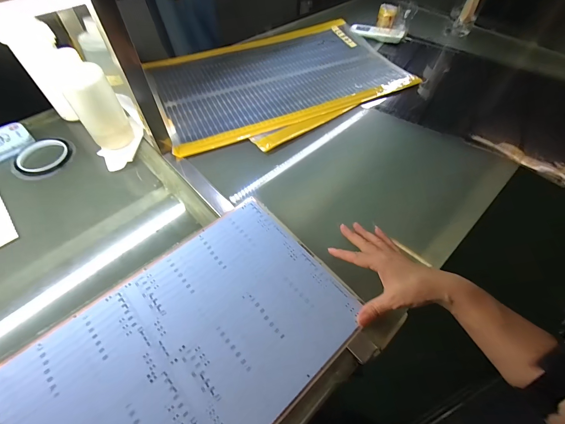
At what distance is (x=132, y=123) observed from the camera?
1.833 feet

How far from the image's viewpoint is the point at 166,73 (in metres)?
0.726

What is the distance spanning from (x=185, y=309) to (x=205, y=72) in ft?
2.048

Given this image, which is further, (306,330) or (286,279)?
(286,279)

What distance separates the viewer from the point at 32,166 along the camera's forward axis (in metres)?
0.508

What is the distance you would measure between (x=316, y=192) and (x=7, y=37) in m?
0.624

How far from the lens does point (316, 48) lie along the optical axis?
0.832 meters

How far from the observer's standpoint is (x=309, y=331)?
36.4 cm

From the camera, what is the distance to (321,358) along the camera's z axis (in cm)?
34.7

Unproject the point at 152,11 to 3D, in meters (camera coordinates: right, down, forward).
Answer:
(-0.535, -0.822, 1.128)

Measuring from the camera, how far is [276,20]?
90.37 inches

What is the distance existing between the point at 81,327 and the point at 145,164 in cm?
29.5

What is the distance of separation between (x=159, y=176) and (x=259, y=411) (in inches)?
16.07

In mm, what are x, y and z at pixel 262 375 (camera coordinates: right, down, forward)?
(-25, 199, 334)

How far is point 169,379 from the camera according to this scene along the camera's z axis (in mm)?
329

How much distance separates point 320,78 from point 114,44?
504mm

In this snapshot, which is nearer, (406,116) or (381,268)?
(381,268)

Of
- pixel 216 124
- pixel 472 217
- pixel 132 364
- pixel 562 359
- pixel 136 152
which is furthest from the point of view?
pixel 216 124

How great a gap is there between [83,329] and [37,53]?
1.626ft

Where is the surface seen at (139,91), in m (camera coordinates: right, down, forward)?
(-0.228, -0.193, 0.439)

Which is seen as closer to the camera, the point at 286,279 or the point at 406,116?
the point at 286,279

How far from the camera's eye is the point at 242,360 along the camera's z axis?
34.0cm

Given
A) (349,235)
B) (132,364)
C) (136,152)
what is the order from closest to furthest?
(132,364) → (349,235) → (136,152)
